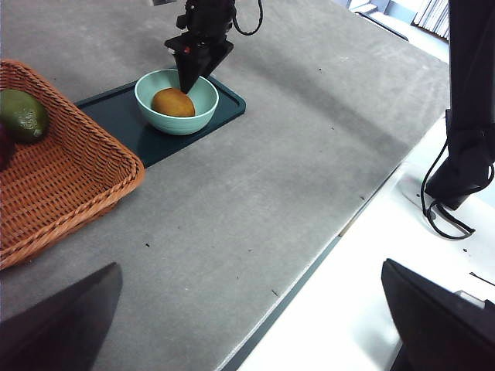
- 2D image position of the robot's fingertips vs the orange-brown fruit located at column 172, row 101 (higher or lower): lower
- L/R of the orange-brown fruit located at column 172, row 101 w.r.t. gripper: left
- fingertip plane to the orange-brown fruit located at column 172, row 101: 16.8 inches
